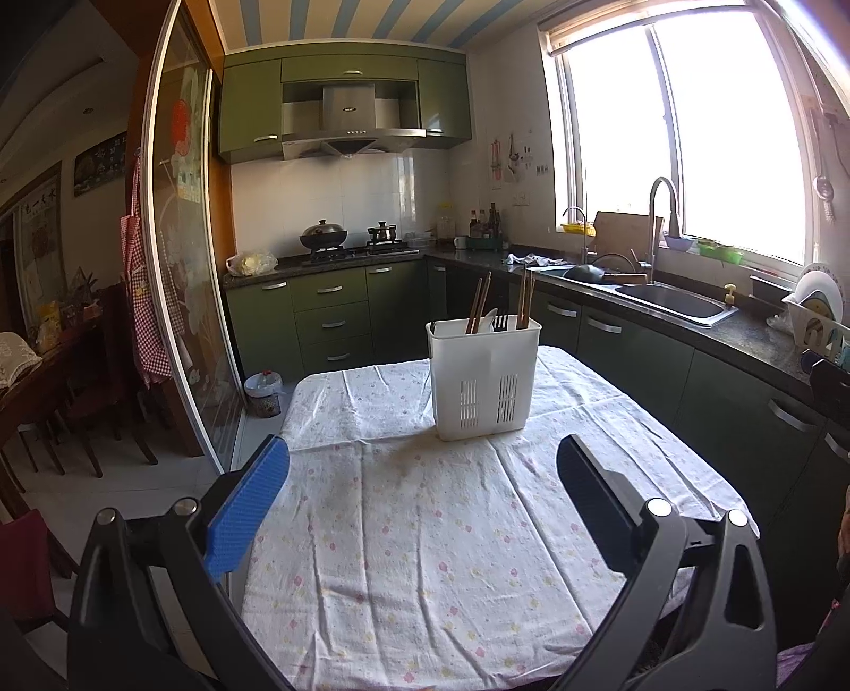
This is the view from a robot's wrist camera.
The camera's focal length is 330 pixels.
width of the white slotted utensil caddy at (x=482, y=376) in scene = 138 mm
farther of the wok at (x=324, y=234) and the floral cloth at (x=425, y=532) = The wok
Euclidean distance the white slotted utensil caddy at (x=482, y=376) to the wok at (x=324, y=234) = 1807 mm
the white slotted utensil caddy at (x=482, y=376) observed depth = 405 mm
